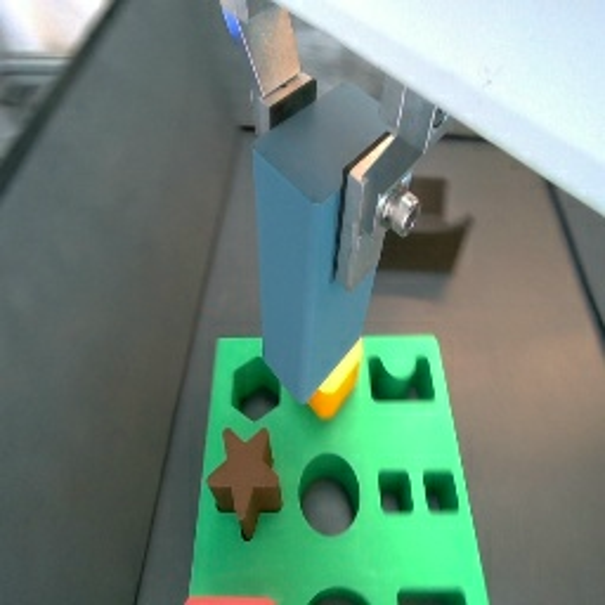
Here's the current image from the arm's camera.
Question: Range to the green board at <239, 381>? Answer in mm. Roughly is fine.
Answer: 389 mm

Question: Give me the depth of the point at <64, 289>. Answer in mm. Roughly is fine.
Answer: 346 mm

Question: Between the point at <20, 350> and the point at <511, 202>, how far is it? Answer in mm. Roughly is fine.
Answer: 621 mm

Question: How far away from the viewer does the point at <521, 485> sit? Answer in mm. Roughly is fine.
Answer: 364 mm

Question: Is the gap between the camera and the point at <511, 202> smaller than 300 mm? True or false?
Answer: false

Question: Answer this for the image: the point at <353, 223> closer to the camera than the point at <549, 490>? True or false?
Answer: true

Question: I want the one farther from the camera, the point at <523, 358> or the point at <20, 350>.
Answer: the point at <523, 358>

